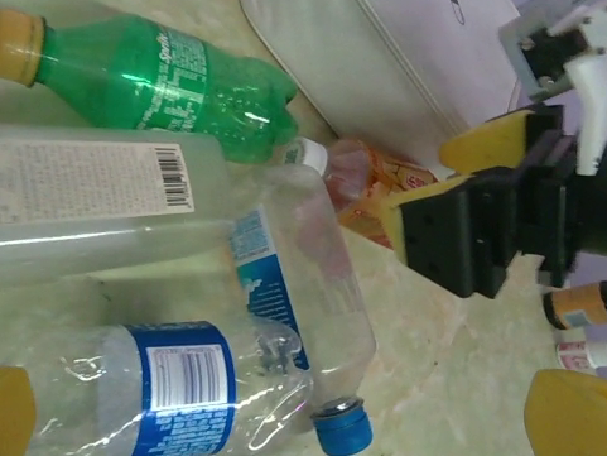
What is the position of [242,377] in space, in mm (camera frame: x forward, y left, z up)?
(213, 26, -64)

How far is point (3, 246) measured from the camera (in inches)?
6.48

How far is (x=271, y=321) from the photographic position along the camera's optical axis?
24.9 centimetres

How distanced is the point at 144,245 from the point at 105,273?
46mm

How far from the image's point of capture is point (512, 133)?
31.0 cm

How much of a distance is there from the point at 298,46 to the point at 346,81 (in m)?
0.044

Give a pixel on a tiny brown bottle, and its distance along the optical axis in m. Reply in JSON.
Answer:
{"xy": [582, 306], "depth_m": 0.551}

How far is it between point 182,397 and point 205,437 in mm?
22

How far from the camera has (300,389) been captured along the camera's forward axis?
236 millimetres

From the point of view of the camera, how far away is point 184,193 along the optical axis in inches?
8.52

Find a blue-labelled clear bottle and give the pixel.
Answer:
[170,390]

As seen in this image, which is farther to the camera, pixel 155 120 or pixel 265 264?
pixel 265 264

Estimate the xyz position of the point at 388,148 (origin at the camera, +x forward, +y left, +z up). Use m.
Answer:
(0.393, -0.066, 0.063)

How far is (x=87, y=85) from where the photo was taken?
0.218 meters

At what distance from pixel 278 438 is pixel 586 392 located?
0.174 meters

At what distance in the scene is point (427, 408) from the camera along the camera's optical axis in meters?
0.385

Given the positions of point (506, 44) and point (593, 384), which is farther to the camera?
point (506, 44)

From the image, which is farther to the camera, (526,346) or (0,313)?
(526,346)

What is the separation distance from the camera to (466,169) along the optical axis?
341mm
